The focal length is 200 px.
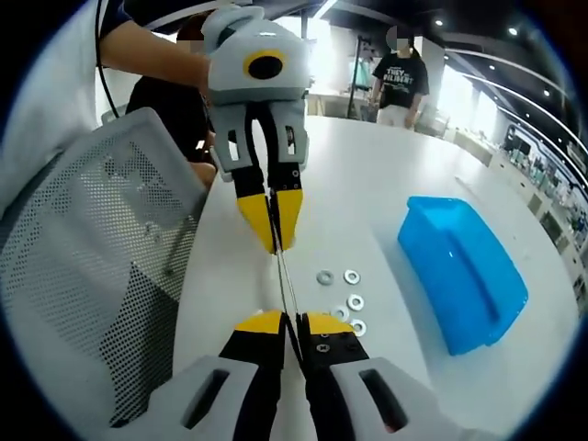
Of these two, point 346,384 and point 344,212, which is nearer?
point 346,384

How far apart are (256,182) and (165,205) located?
5.78 inches

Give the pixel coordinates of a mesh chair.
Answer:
(102, 277)

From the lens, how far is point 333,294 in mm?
157

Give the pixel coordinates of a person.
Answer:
(400, 77)

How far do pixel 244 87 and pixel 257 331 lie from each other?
0.15 m

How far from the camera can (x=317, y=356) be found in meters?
0.07

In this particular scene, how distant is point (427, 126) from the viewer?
1.81 m

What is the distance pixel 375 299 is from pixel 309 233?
97mm

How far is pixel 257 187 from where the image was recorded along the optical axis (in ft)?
0.46

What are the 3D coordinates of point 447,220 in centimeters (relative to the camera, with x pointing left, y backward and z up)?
(-20.8, -20.6, 0.7)

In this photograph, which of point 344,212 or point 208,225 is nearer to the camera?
point 208,225

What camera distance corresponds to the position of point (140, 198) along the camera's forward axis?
16.9 cm

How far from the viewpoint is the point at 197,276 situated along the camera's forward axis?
0.527 feet

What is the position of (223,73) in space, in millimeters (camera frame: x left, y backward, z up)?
(50, -99, 106)

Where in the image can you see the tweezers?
(282, 286)

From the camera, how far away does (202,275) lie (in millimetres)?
162

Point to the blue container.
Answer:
[459,322]

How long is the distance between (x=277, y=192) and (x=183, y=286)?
12.0cm

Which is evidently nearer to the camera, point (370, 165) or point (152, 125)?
point (152, 125)

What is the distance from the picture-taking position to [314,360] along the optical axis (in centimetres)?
6.3
